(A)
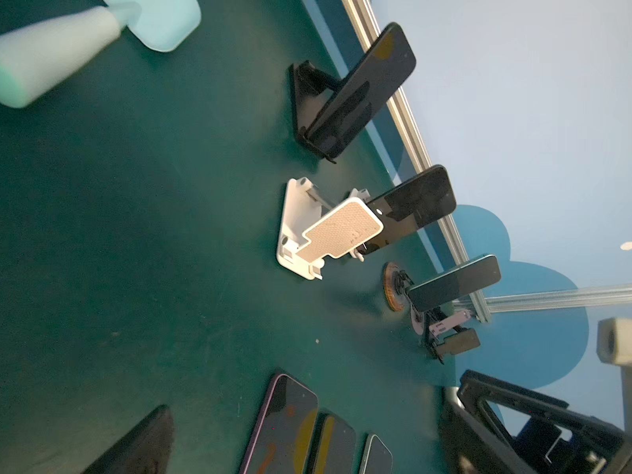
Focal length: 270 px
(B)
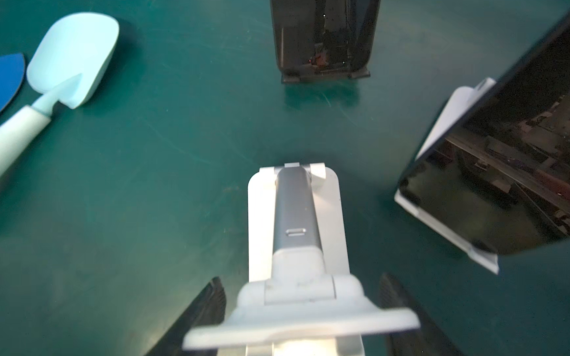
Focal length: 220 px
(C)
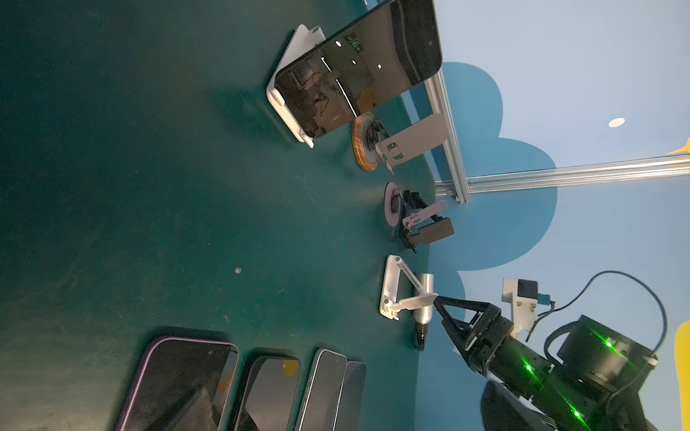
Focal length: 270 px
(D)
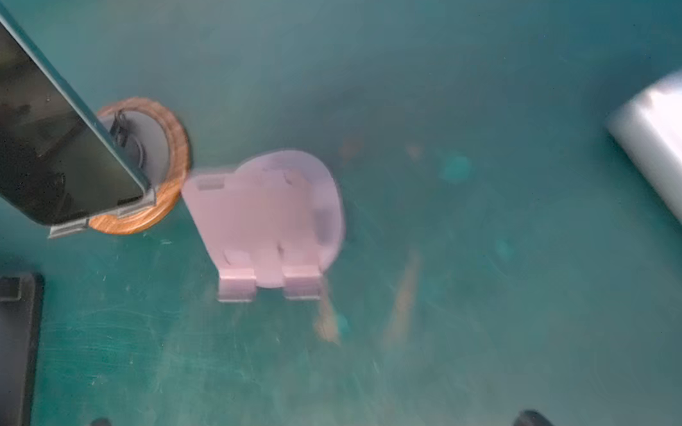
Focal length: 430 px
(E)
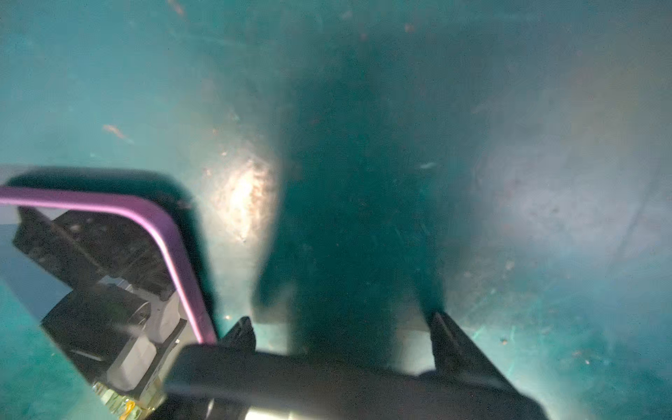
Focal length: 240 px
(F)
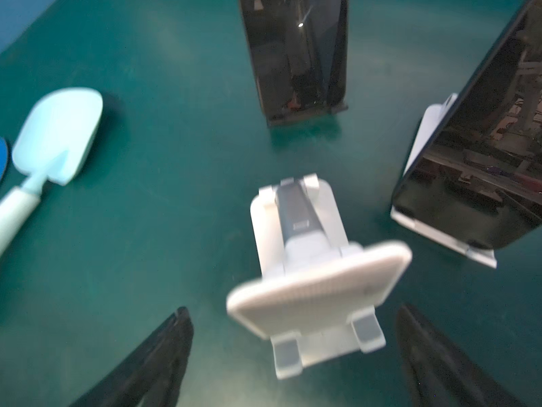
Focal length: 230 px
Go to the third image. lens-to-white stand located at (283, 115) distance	28.7 cm
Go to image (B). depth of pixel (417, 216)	14.6 cm
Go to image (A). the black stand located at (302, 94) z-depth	39.1 cm
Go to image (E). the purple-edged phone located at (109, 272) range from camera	8.6 cm
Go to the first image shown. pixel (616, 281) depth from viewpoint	71.5 cm
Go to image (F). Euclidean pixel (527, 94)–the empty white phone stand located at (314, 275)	11.2 cm
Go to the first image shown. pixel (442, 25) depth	47.1 cm
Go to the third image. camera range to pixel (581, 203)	73.2 cm
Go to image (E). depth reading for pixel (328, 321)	9.9 cm
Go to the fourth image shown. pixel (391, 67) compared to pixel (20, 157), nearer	pixel (20, 157)
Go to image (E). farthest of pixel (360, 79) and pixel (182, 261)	pixel (182, 261)
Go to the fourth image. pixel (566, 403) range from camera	25.1 cm
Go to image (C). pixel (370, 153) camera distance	45.3 cm
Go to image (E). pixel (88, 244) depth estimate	8.1 cm
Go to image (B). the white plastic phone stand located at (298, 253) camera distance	9.1 cm
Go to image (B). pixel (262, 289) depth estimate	8.2 cm
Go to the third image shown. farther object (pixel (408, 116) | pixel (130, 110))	pixel (408, 116)
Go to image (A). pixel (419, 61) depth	50.8 cm
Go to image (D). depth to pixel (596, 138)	27.6 cm
